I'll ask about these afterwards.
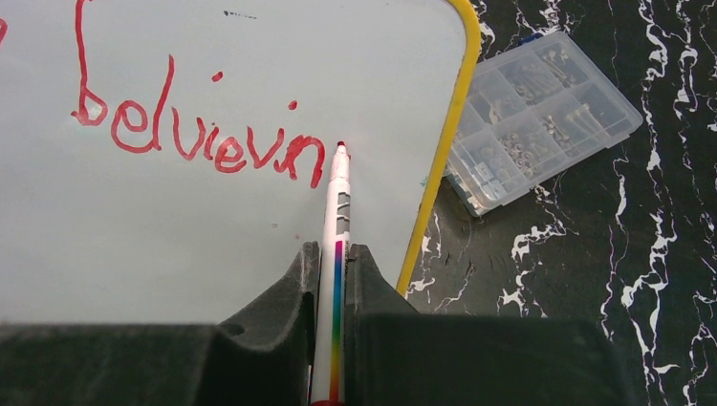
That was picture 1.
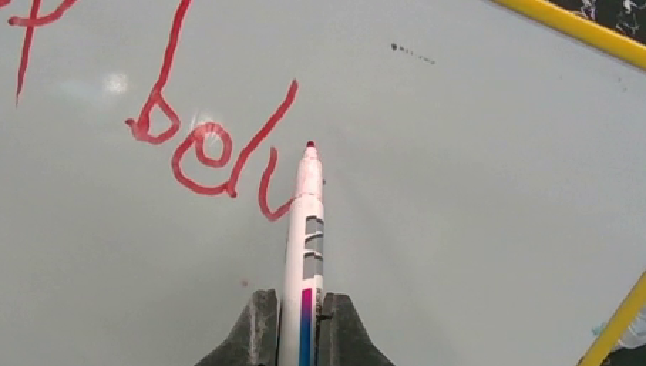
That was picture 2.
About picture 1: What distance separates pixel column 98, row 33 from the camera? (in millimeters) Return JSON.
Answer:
{"answer_mm": 190}
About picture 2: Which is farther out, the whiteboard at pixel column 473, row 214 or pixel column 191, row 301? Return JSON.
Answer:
{"answer": "pixel column 191, row 301"}
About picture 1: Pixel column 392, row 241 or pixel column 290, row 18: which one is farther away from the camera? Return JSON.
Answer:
{"answer": "pixel column 392, row 241"}
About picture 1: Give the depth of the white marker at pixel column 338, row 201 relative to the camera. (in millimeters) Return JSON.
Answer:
{"answer_mm": 161}
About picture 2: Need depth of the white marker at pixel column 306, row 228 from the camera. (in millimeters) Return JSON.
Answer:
{"answer_mm": 164}
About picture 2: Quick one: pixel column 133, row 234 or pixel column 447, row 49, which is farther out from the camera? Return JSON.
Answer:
{"answer": "pixel column 133, row 234"}
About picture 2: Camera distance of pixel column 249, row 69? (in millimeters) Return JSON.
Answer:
{"answer_mm": 218}
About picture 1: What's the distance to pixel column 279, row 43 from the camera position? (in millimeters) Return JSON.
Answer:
{"answer_mm": 182}
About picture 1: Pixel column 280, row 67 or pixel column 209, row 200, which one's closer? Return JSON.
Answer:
{"answer": "pixel column 280, row 67"}
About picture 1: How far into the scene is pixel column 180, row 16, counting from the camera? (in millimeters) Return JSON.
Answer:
{"answer_mm": 182}
